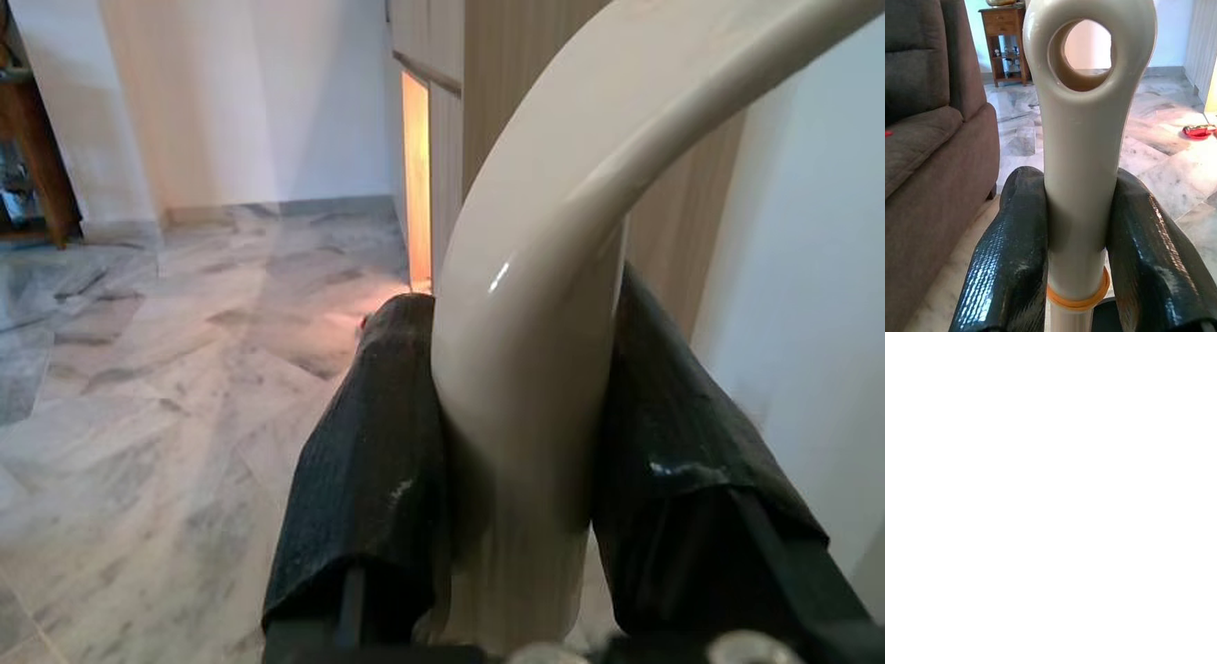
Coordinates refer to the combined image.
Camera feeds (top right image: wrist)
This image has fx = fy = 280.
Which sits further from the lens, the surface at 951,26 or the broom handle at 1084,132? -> The surface at 951,26
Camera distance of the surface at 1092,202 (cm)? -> 7.6 cm
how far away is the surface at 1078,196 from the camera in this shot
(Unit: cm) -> 7.4 cm
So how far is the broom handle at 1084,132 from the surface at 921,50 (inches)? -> 36.8 in
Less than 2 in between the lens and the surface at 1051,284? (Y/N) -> N
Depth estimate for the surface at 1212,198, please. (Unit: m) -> 1.177 m
